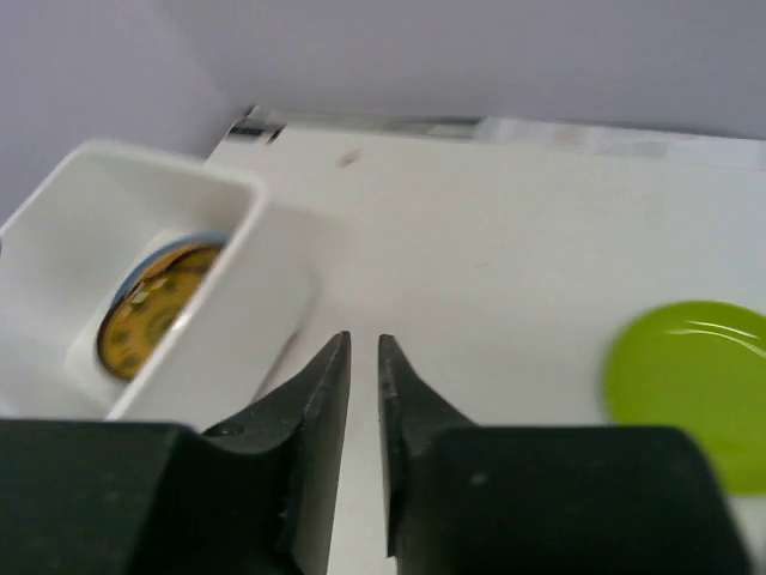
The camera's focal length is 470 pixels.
Relative to the gripper, the lime green plate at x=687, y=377 is on the right.
Relative to the gripper, the plastic bin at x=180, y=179 is on the left.
The forward distance from the fingertips along the approach axis to the plastic bin is thirty centimetres.
The forward offset of the lime green plate from the gripper's fingertips along the gripper's pointing direction is ten centimetres.
